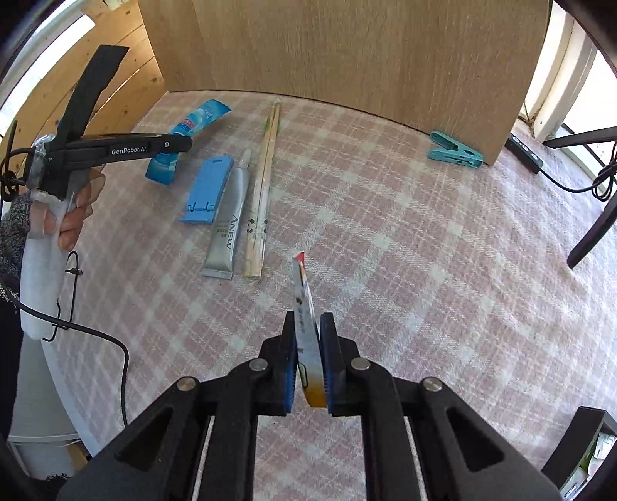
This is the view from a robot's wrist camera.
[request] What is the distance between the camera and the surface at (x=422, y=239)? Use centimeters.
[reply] 15.7 centimeters
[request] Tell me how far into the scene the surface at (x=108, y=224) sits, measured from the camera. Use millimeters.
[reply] 234 millimeters
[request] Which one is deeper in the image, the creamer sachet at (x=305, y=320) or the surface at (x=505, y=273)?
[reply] the surface at (x=505, y=273)
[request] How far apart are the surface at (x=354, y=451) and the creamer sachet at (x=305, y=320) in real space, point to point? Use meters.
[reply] 0.114 meters
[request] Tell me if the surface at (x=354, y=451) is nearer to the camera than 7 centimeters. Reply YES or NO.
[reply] NO
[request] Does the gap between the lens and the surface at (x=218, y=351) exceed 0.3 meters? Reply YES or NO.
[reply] NO
